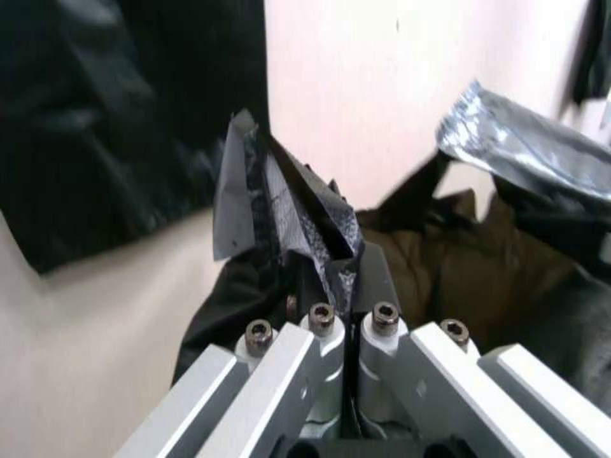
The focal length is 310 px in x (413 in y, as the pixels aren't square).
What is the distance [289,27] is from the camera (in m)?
0.405

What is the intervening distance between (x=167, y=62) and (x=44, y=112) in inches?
4.41

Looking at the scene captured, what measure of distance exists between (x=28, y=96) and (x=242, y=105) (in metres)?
0.200

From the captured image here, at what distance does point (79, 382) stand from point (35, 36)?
0.961 ft

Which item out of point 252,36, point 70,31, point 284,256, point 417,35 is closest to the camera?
point 284,256

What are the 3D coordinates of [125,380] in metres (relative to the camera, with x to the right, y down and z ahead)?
(-0.240, 0.149, 0.411)

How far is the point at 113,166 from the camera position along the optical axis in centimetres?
31.0

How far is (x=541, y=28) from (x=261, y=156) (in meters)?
0.918

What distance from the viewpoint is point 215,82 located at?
1.161ft

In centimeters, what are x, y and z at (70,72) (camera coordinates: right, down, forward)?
(-20.7, -10.6, 27.0)

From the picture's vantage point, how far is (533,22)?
73.2cm

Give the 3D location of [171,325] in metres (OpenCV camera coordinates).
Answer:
(-0.186, 0.097, 0.430)

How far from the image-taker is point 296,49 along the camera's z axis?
42.1 cm

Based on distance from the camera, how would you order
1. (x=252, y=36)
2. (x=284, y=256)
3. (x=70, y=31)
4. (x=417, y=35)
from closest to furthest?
(x=284, y=256) → (x=70, y=31) → (x=252, y=36) → (x=417, y=35)

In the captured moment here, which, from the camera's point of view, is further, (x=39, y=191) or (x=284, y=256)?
(x=39, y=191)

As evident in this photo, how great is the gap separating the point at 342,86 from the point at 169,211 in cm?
28.7

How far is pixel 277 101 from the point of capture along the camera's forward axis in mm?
426

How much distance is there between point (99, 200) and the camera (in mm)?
309

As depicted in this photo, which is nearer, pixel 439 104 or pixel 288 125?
pixel 288 125

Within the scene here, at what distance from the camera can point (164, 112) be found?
1.079ft

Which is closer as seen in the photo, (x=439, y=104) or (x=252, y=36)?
(x=252, y=36)

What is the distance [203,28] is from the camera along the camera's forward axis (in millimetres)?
329

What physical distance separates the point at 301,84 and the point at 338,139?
3.91 inches
